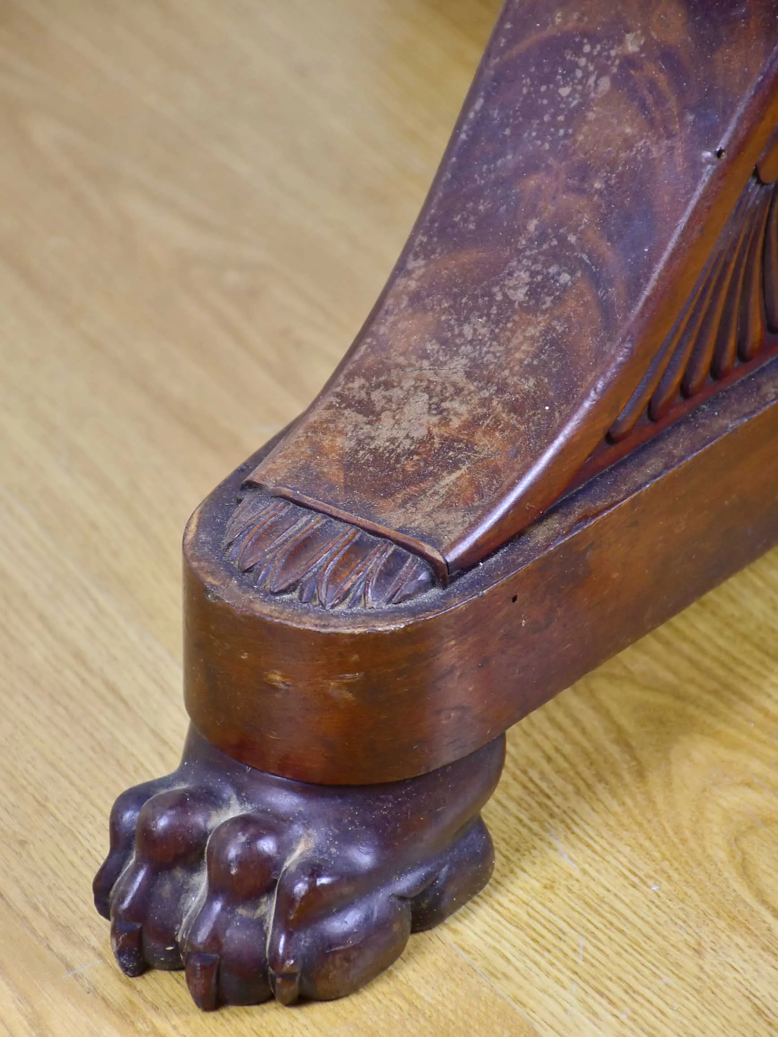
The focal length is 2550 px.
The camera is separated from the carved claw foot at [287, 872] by 29 in.
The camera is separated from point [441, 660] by 29 in.
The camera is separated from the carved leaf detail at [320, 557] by 29 in.
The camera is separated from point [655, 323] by 30 in.
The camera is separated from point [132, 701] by 33 in.
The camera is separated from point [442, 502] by 29 in.
